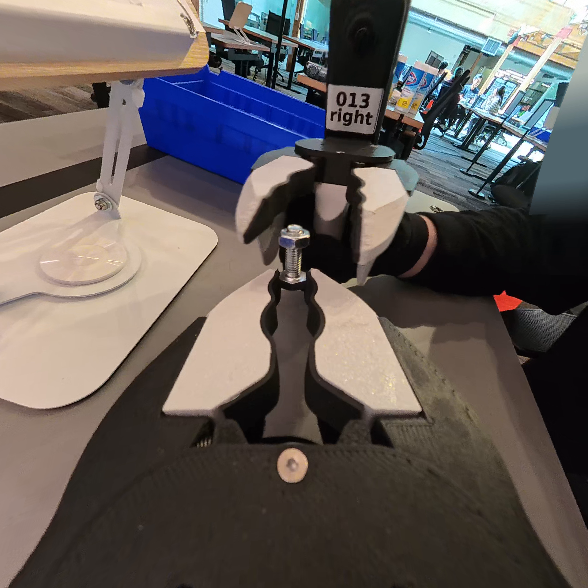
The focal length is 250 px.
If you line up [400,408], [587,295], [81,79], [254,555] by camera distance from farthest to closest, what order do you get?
[587,295], [81,79], [400,408], [254,555]

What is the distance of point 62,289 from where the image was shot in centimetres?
20.0

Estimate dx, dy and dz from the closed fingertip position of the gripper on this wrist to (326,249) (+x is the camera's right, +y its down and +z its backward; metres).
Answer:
(0.027, -0.026, -0.058)

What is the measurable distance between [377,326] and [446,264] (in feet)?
0.894

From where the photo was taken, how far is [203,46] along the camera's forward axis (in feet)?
0.712

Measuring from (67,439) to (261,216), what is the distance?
6.92 inches

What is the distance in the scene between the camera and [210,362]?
0.246 feet

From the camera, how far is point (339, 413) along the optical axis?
0.223 ft

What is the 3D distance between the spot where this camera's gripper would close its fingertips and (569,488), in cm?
29.5

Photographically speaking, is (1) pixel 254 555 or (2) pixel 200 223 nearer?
(1) pixel 254 555

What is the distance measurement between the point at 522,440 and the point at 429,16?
747.8 cm

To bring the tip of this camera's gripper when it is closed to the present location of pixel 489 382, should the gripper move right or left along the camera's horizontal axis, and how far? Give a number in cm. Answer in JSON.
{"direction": "right", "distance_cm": 20.7}

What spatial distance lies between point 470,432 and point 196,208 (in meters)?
0.357

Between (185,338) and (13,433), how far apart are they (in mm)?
155

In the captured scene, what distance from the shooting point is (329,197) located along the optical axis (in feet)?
0.607

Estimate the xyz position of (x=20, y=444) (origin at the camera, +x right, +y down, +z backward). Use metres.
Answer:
(-0.157, 0.086, -0.141)

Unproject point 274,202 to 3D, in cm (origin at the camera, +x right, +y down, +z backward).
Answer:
(-1.0, -4.6, -12.4)

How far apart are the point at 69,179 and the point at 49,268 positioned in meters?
0.175

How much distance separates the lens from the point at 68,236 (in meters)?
0.236

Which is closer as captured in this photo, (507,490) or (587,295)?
(507,490)

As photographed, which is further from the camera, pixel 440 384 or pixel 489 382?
pixel 489 382

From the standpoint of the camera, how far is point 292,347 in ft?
0.752

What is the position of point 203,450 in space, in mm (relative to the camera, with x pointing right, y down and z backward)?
(-19, 32, -51)

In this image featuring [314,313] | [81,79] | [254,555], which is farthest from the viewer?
[81,79]

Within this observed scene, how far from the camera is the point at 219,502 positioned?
0.145 feet

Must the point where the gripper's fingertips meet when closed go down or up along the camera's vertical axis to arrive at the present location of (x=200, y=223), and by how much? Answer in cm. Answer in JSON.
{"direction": "up", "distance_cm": 7.7}

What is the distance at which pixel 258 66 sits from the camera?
333.0 cm
